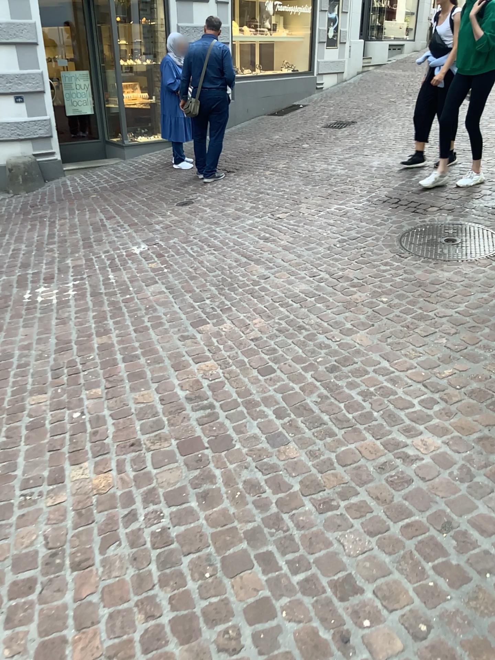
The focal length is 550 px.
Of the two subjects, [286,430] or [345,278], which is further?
[345,278]

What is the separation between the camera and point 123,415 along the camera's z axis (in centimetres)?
250

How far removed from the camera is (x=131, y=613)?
1.61 meters

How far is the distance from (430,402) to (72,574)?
156 centimetres

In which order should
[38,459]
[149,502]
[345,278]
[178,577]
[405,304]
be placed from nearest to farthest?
[178,577], [149,502], [38,459], [405,304], [345,278]

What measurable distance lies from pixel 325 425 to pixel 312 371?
16.6 inches

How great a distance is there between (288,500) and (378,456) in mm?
412

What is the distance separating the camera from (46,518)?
6.55 feet

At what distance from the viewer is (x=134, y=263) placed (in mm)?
4312

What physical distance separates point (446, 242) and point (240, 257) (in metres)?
1.51

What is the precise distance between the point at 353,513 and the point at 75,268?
322 cm

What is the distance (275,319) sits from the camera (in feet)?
10.5

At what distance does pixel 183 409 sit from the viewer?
98.3 inches

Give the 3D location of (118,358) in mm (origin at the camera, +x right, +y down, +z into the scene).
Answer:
(-686, 191, 2969)

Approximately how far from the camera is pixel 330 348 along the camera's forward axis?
288 cm

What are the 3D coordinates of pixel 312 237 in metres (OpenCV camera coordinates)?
(0.52, -0.68, 4.40)

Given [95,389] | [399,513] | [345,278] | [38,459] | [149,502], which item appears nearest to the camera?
[399,513]

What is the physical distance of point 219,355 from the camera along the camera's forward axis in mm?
2896

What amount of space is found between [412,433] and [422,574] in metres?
0.67

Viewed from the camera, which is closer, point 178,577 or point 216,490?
point 178,577

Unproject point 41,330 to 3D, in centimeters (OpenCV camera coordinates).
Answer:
(-127, 4, 343)

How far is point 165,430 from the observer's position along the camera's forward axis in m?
2.38

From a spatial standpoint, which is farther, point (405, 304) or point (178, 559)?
point (405, 304)
